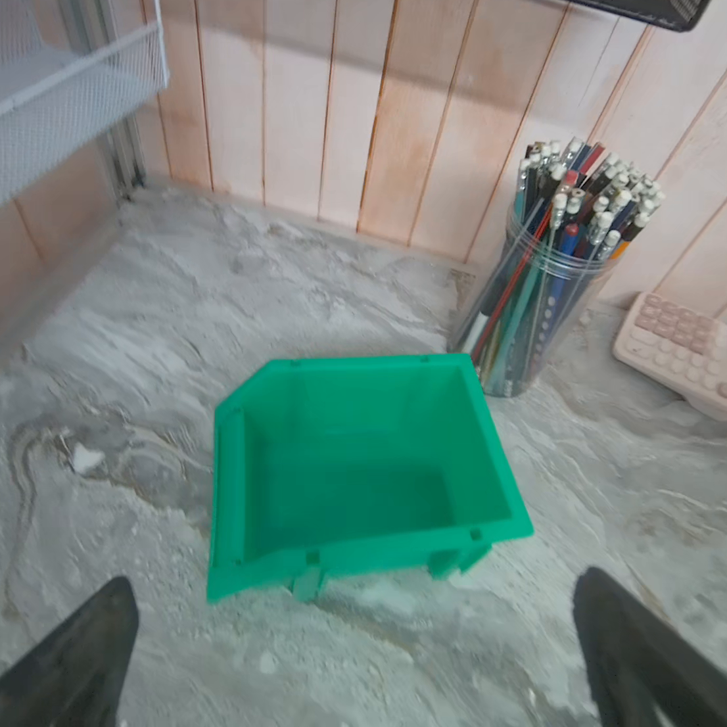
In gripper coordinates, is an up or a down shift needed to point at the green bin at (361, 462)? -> down
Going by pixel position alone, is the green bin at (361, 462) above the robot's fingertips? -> yes
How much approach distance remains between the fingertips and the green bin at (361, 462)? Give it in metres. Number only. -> 0.201
